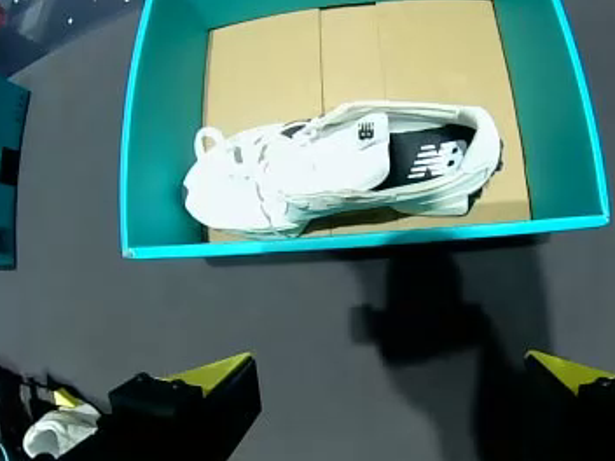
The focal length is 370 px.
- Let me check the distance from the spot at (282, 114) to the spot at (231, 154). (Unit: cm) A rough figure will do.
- about 9cm
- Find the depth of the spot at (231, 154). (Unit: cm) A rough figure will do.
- about 33cm
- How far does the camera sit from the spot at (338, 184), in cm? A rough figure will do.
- about 26cm
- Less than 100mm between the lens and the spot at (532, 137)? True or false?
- false
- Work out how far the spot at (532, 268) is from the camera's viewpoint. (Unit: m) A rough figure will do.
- about 0.33m
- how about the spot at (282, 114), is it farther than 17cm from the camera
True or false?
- true
